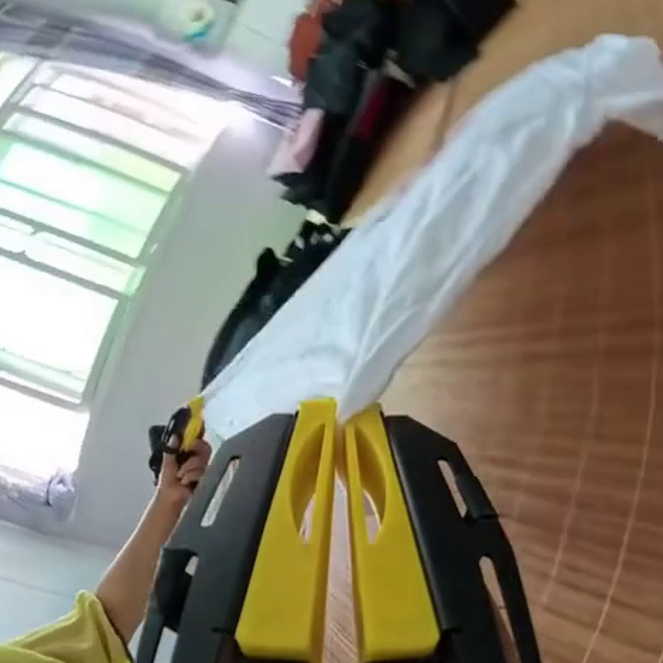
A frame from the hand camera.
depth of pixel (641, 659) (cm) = 16.4
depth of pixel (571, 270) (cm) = 41.9
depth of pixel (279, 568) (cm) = 6.4
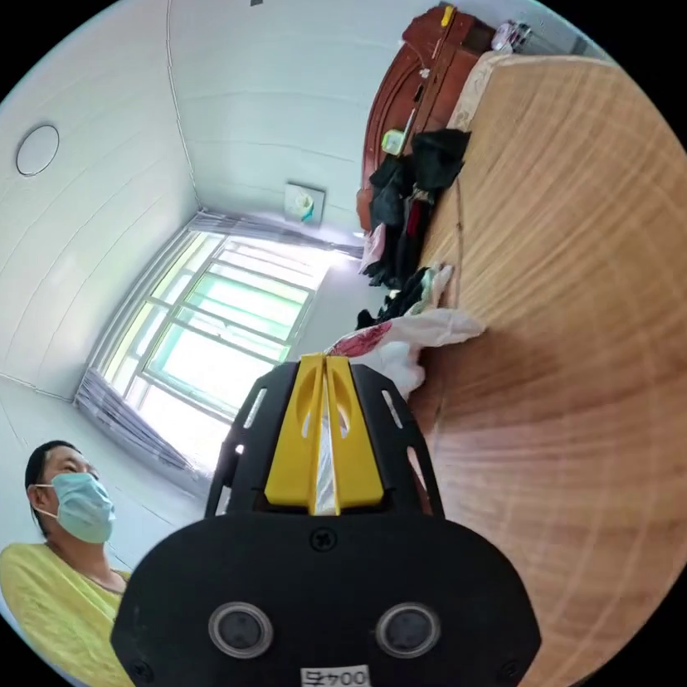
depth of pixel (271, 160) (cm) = 184.8
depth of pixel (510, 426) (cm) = 24.7
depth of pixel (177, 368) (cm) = 200.3
